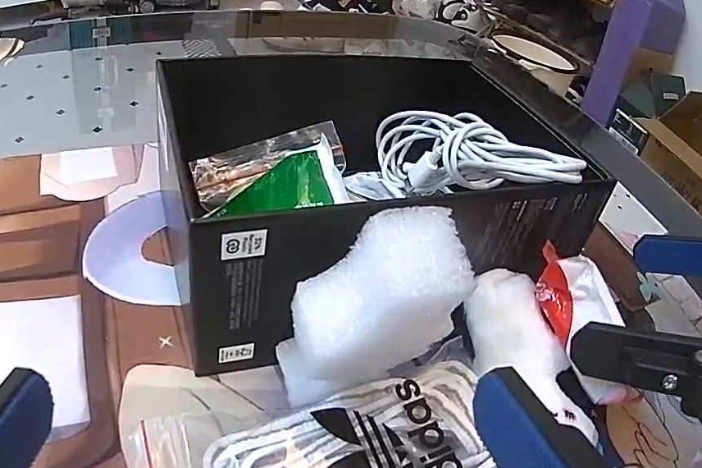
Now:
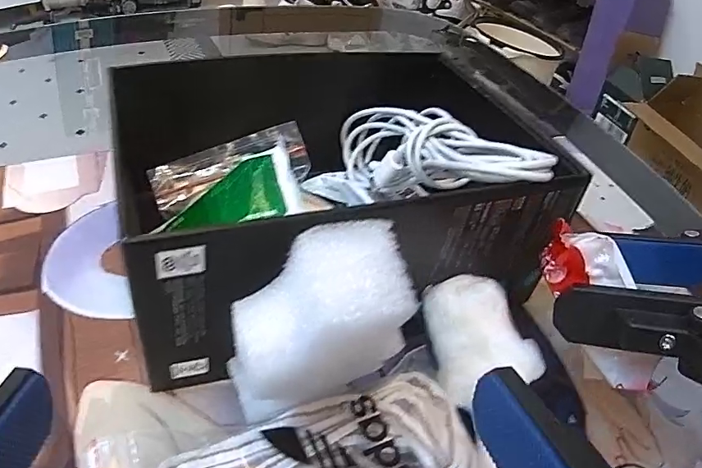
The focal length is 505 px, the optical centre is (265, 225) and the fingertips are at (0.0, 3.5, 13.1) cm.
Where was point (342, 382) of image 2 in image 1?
[389, 366]
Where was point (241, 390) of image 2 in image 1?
[288, 374]
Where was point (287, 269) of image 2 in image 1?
[355, 250]
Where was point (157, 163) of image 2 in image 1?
[198, 156]
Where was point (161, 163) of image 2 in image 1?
[201, 156]
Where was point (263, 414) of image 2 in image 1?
[312, 396]
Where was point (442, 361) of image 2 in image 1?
[478, 351]
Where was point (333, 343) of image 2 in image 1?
[395, 322]
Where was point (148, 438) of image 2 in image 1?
[194, 421]
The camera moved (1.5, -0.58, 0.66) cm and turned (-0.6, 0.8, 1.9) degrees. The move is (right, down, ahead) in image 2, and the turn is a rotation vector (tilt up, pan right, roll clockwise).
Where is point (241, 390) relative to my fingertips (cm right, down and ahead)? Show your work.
Same point in image 1: (288, 374)
Lens distortion: small
Without the rotation = (288, 374) rotated by (0.6, -0.8, -1.9) degrees = (286, 367)
Disparity in x = 286 − 241 = 45 px
Pixels from centre = 286 − 265 = 21 px
Depth = (focal length × move right − pixels from centre × move ahead) / disparity = (505 × 1.5 − 21 × 0.66) / 45 = (757.5 − 13.86) / 45 = 743.64 / 45 = 16.5 cm
Right of the camera ≈ -0.8 cm
Down from the camera ≈ 5.6 cm
From the fingertips = (right, down, depth) − fingertips = (-0.8, 5.6, 16.5) − (0.0, 3.5, 13.1) = (-0.8, 2.1, 3.4) cm
If I closed now, would that point be between the fingertips? no
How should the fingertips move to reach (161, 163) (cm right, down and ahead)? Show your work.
Same point in image 1: (201, 156)
Lens distortion: too large to triangulate
Depth by eye ≈ 24.8 cm
Right of the camera = (x − centre x) × depth / focal length = (161 − 265) × 24.8 / 505 = -5.1 cm
Down from the camera = (y − centre y) × depth / focal length = (163 − 225) × 24.8 / 505 = -3.0 cm
From the fingertips = (right, down, depth) − fingertips = (-5.1, -3.0, 24.8) − (0.0, 3.5, 13.1) = (-5.1, -6.5, 11.7) cm
If I closed now, would that point be between the fingertips? no
